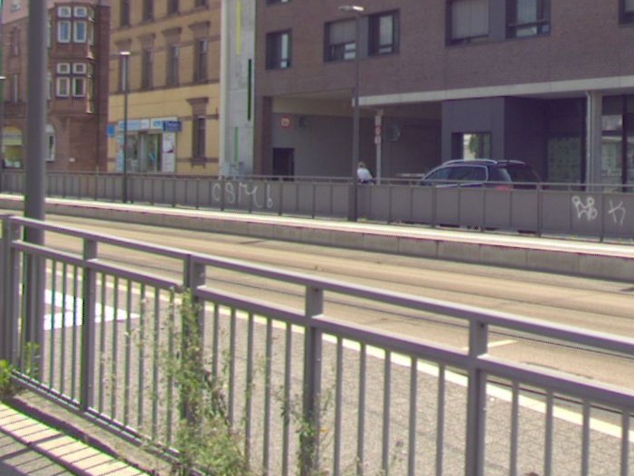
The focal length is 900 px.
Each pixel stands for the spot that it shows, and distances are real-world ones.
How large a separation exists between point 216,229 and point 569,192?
857 cm

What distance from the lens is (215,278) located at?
13.1m

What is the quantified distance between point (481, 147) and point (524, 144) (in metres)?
1.51

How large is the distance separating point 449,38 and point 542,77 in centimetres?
490

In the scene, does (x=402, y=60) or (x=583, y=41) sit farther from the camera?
(x=402, y=60)

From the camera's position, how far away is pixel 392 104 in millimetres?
34102

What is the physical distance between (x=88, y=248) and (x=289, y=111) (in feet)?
82.7

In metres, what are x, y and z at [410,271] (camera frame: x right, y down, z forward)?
(1.39, 0.49, 13.45)

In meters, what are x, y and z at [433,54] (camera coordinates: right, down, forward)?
(4.16, -6.39, 32.01)

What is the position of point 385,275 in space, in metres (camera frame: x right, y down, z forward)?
(1.00, 0.52, 13.10)

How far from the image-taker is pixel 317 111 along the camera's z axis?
4362 centimetres

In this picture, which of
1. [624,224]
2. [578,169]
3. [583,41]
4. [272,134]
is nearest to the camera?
[624,224]

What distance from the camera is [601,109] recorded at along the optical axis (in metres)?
26.9

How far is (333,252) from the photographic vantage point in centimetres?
1677

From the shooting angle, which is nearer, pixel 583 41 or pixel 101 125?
pixel 583 41

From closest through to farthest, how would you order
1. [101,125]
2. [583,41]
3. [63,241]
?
[63,241], [583,41], [101,125]

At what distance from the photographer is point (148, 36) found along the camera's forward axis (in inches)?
2024

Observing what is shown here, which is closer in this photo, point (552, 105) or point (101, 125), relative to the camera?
point (552, 105)

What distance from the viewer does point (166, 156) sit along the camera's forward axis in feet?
164

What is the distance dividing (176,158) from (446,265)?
36357 millimetres

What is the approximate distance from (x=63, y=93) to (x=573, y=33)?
141ft

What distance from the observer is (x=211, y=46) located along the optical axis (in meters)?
45.8

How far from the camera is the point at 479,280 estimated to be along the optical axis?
1230 centimetres
